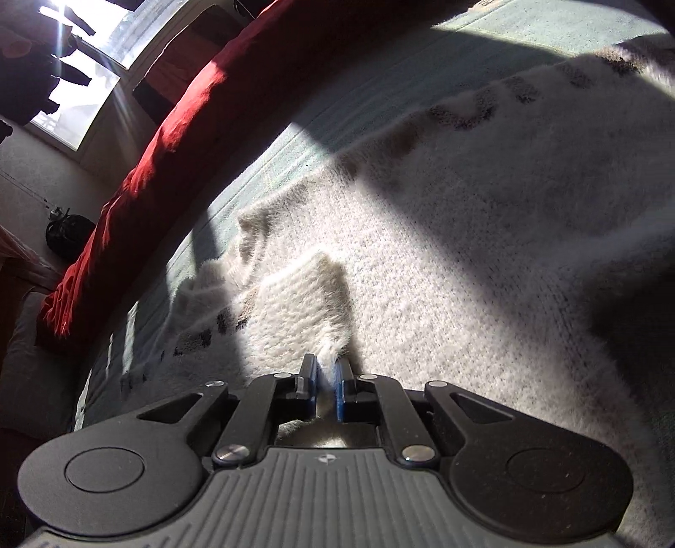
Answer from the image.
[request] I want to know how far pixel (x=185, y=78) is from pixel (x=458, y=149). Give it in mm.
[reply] ~1587 mm
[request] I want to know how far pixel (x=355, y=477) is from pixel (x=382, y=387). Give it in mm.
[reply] ~43 mm
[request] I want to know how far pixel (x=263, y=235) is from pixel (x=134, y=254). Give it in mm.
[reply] ~537 mm
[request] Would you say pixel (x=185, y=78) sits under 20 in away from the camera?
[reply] no
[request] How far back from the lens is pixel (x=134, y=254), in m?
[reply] ~0.633 m
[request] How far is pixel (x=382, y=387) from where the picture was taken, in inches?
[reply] ~3.6 in
